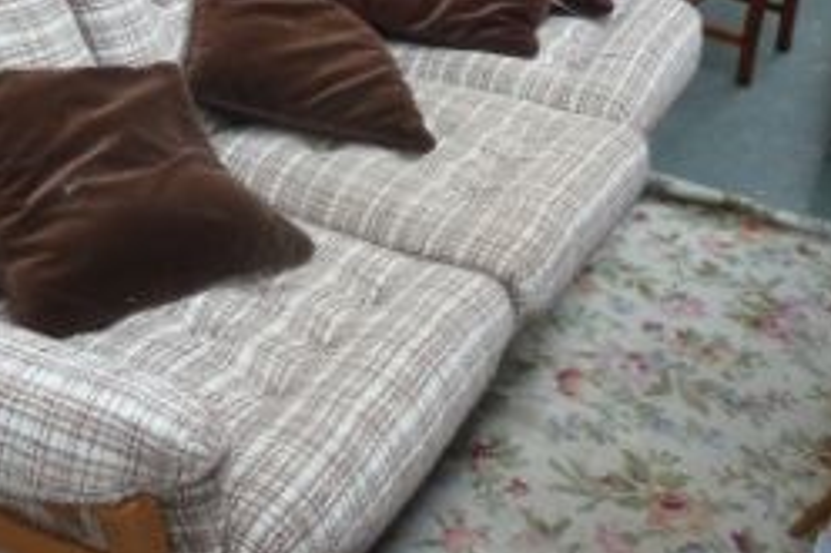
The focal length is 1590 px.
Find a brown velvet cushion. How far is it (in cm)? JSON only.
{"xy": [98, 192], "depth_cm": 155.7}
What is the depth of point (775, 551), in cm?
176.7
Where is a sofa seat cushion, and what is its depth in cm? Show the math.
Location: (464, 186)
Edges: (222, 159), (634, 199)
Size in the image = √((634 − 222)² + (199 − 159)²) = 414 px
True size ≈ 47.3 cm
Distance = focal length × true size ÷ size in the image = 1590 × 47.3 ÷ 414 = 181.7 cm
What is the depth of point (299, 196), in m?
1.813
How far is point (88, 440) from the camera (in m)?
1.209
